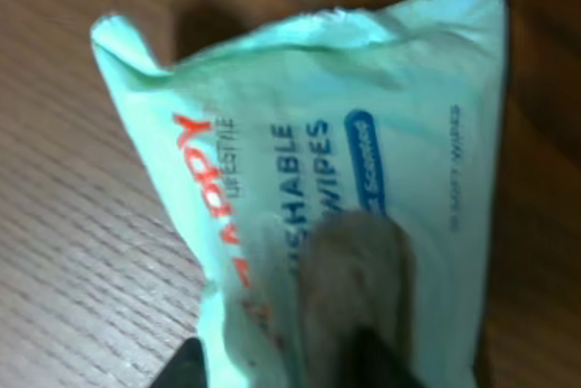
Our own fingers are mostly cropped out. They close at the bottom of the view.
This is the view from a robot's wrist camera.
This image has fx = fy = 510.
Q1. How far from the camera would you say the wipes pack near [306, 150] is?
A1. 8.3 cm

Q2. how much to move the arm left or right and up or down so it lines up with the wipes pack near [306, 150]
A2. 0.6 cm right / 4.3 cm up

